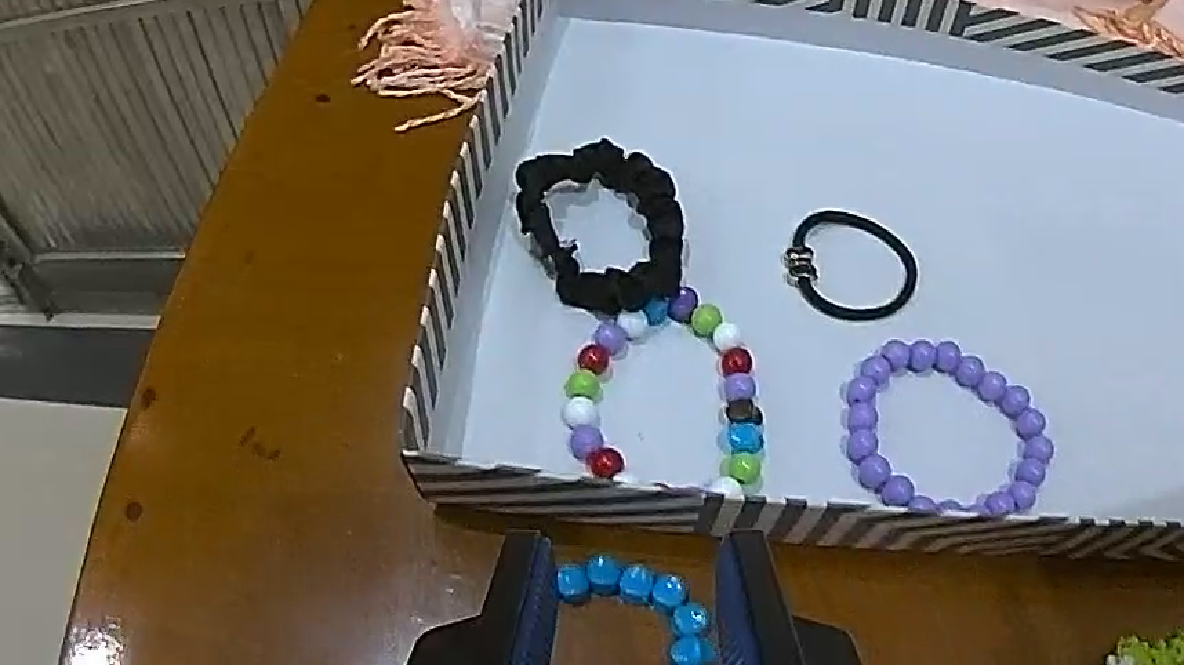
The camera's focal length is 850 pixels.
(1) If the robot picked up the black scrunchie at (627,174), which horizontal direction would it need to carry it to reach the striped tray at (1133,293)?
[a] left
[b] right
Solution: [b]
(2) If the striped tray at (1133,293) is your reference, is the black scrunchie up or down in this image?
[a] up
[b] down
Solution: [a]
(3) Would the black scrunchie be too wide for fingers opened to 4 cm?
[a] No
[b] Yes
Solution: [b]
